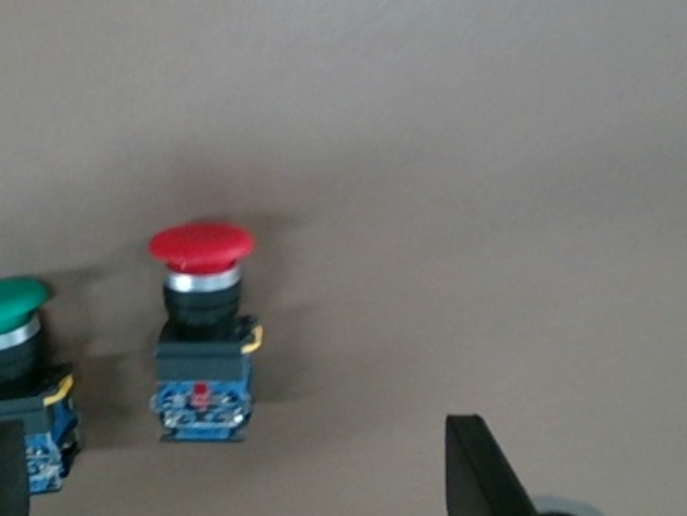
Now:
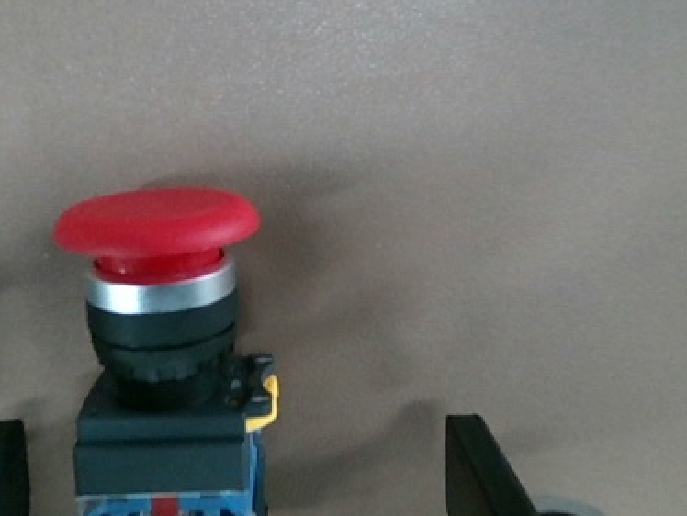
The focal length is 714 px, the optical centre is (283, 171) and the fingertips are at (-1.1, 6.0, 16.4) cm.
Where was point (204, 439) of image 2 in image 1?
[220, 355]
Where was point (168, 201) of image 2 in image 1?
[205, 233]
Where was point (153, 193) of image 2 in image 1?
[197, 227]
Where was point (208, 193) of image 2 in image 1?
[228, 229]
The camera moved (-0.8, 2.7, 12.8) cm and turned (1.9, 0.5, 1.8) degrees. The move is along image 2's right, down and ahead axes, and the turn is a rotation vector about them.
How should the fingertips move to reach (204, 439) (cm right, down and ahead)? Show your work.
In image 1: (220, 355)
Lens distortion: small
Without the rotation = (220, 355) rotated by (-1.9, -0.5, -1.8) degrees = (219, 383)
Disparity in y = 383 - 439 = -56 px
Pixels from centre = 383 - 171 = 212 px
Depth = (focal length · move down - pixels from centre · move ahead) / disparity = (714 · 2.7 - 212 · 12.8) / (-56) = (1927.8 - 2713.6) / (-56) = -785.8 / (-56) = 14.0 cm
Right of the camera = (x - centre x) · depth / focal length = (204 - 283) · 14.0 / 714 = -1.5 cm
Down from the camera = (y - centre y) · depth / focal length = (439 - 171) · 14.0 / 714 = 5.3 cm
Offset = (right, down, depth) - fingertips = (-1.5, 5.3, 14.0) - (-1.1, 6.0, 16.4) = (-0.4, -0.7, -2.4) cm
Would closing now pinch that exact spot? maybe
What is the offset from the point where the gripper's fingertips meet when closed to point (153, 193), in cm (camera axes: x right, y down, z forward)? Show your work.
In image 1: (197, 227)
Lens distortion: small
Without the rotation = (197, 227) rotated by (-1.9, -0.5, -1.8) degrees = (193, 254)
Disparity in y = 254 - 193 = 61 px
Pixels from centre = 254 - 171 = 83 px
Depth = (focal length · move down - pixels from centre · move ahead) / disparity = (714 · 2.7 - 83 · 12.8) / 61 = (1927.8 - 1062.4) / 61 = 865.4 / 61 = 14.2 cm
Right of the camera = (x - centre x) · depth / focal length = (153 - 283) · 14.2 / 714 = -2.6 cm
Down from the camera = (y - centre y) · depth / focal length = (193 - 171) · 14.2 / 714 = 0.4 cm
Offset = (right, down, depth) - fingertips = (-2.6, 0.4, 14.2) - (-1.1, 6.0, 16.4) = (-1.5, -5.6, -2.2) cm
Would closing now pinch that exact spot? no
